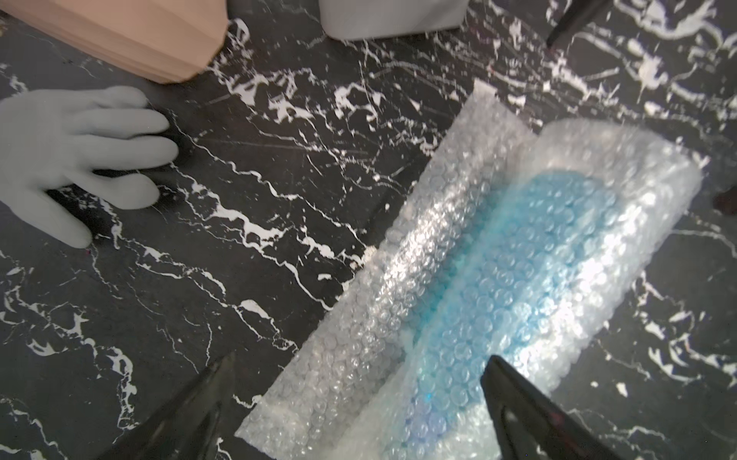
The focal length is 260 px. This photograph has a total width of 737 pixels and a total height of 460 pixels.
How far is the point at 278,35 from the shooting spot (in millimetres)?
218

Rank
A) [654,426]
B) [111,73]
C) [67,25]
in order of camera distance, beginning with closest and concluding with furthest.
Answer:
1. [67,25]
2. [654,426]
3. [111,73]

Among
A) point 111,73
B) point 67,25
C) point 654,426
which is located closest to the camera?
point 67,25

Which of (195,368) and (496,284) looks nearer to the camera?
(496,284)

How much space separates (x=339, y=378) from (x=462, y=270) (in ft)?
0.409

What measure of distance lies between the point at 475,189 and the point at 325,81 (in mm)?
147

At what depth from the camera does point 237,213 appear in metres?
0.214

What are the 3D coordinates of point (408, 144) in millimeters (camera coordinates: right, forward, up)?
(40, 209, 61)

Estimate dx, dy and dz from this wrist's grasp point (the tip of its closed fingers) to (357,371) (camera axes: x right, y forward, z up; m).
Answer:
(-0.002, 0.109, -0.058)

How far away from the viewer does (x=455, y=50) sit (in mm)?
209

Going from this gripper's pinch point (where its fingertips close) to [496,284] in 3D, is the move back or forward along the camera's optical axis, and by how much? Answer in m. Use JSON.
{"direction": "forward", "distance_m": 0.065}

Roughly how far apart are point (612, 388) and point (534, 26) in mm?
269

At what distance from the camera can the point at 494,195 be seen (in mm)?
199

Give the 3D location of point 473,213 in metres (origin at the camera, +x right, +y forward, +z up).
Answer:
(0.087, 0.196, 0.008)

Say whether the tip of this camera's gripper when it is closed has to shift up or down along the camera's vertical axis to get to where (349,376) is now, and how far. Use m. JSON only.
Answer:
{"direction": "down", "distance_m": 0.062}

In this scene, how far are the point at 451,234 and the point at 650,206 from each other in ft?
0.348

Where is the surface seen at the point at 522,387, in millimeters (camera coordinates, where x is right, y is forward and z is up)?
(48, 76, -45)

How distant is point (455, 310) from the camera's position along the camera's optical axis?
0.171 metres

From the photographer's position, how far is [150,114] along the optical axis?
0.668ft

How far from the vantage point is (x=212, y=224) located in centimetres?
21.5

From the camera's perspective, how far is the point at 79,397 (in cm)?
21.7

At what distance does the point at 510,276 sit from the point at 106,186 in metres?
0.298

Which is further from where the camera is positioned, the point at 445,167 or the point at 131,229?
the point at 131,229

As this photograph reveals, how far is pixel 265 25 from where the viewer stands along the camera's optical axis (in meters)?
0.219

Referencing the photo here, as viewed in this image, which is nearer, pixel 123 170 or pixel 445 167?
pixel 445 167

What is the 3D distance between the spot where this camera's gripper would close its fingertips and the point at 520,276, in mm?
115

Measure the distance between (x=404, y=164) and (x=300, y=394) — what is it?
0.192m
